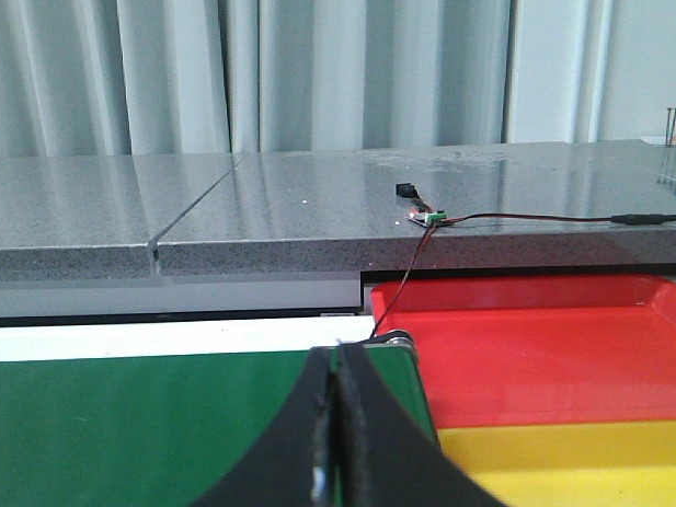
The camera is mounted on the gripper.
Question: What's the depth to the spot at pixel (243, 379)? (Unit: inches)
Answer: From the lens, the spot at pixel (243, 379) is about 14.7 inches away.

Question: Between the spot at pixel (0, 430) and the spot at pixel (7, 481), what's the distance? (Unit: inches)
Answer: As the crow flies, the spot at pixel (0, 430) to the spot at pixel (7, 481) is 2.0 inches.

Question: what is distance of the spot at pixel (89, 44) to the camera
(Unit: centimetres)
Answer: From the lens, the spot at pixel (89, 44) is about 112.4 centimetres away.

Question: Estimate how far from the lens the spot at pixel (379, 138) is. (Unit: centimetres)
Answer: The spot at pixel (379, 138) lies at roughly 122.3 centimetres from the camera.

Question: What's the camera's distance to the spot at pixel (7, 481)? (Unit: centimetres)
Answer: The camera is separated from the spot at pixel (7, 481) by 29.0 centimetres.

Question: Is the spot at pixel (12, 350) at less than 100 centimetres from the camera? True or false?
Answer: true

